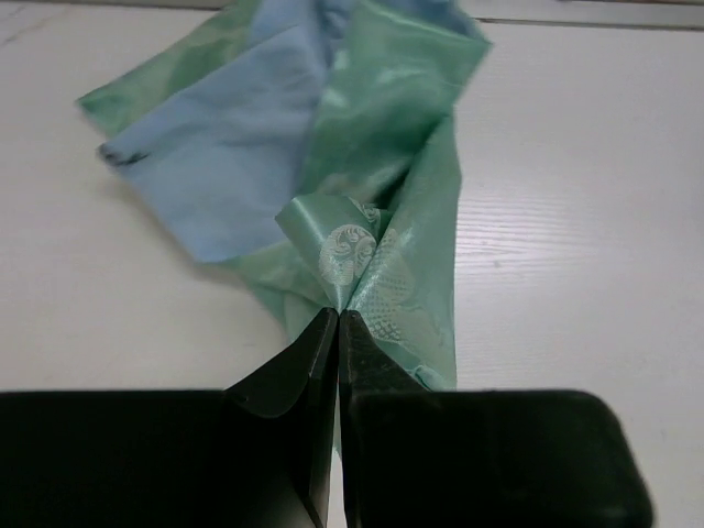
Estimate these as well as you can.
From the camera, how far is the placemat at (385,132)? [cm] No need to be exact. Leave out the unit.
33
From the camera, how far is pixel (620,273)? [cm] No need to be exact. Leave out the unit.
35
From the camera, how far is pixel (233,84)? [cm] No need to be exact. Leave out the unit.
33
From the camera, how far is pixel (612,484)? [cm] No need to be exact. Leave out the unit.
3
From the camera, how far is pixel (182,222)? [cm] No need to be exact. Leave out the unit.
31
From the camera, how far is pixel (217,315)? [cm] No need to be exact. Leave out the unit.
33
